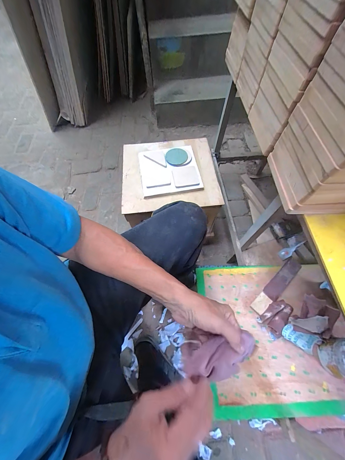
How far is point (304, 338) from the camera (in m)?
0.536
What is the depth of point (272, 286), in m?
0.622
